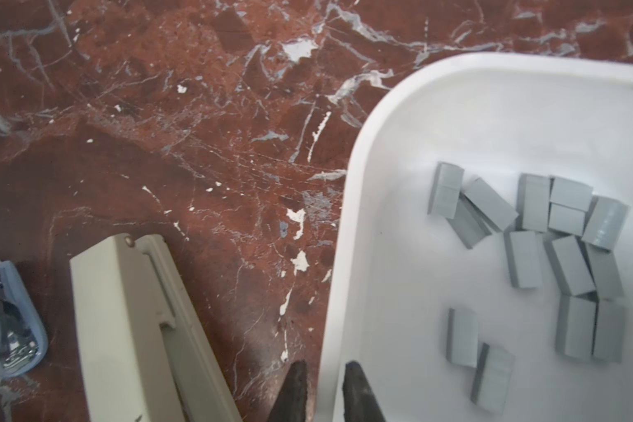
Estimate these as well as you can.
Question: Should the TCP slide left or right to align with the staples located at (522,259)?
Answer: Right.

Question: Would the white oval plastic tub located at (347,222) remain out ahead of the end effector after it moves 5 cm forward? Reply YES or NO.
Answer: NO.

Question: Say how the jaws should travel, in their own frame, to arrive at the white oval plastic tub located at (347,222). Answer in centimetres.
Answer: 1.0 cm to the right, 4.4 cm up, 2.0 cm forward.

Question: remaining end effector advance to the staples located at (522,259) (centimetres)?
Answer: Approx. 5.5 cm.

